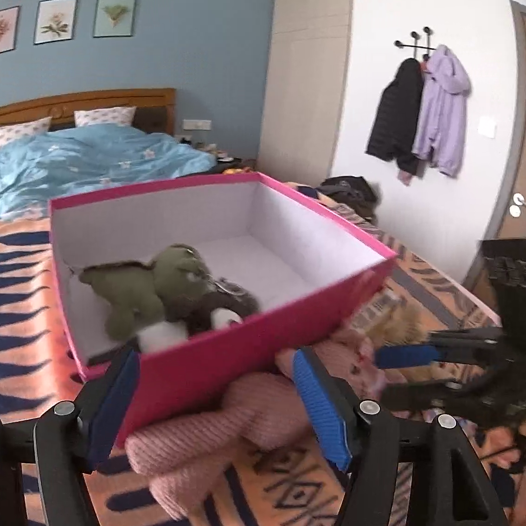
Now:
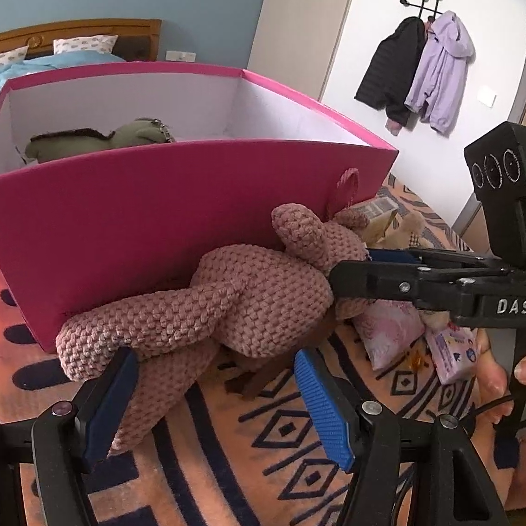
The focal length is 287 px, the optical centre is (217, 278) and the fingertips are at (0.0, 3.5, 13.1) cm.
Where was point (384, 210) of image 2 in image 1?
[384, 308]
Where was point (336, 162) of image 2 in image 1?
[344, 290]
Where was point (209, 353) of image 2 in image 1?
[239, 445]
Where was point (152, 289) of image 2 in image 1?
[197, 409]
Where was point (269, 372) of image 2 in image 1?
[284, 452]
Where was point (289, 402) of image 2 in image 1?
[301, 476]
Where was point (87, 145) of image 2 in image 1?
[134, 278]
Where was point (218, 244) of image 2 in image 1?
[242, 373]
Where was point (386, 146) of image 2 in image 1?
[389, 252]
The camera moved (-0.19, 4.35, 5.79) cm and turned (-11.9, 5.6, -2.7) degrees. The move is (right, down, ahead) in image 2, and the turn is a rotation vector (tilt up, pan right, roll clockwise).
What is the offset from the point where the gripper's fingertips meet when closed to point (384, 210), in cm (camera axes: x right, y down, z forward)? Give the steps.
Same point in image 1: (384, 308)
Lens distortion: too large to triangulate
Depth ≈ 21.8 cm
Right of the camera ≈ 14.8 cm
Down from the camera ≈ -6.0 cm
From the fingertips = (right, down, depth) − fingertips = (14.8, -6.0, 21.8) − (0.0, 3.5, 13.1) = (14.8, -9.5, 8.7) cm
Is that point where the fingertips would close? no
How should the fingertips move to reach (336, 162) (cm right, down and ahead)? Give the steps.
Same point in image 1: (344, 290)
Lens distortion: too large to triangulate
Depth ≈ 15.2 cm
Right of the camera ≈ 7.1 cm
Down from the camera ≈ -7.0 cm
From the fingertips = (right, down, depth) − fingertips = (7.1, -7.0, 15.2) − (0.0, 3.5, 13.1) = (7.1, -10.5, 2.1) cm
Is that point where the fingertips would close? no
